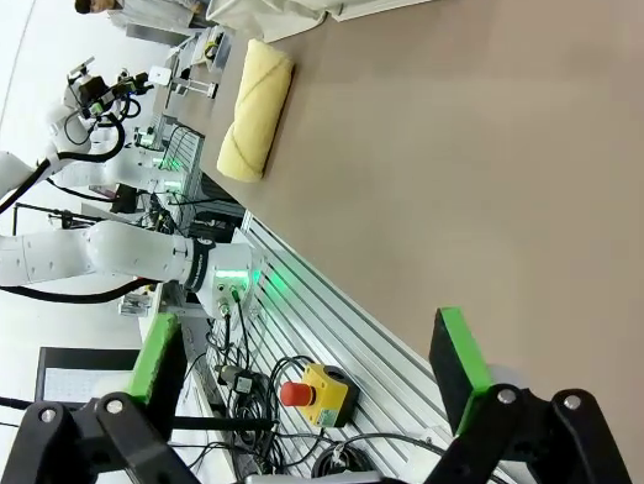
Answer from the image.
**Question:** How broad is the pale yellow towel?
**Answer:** 0.073 meters.

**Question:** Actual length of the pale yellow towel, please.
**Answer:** 0.220 meters.

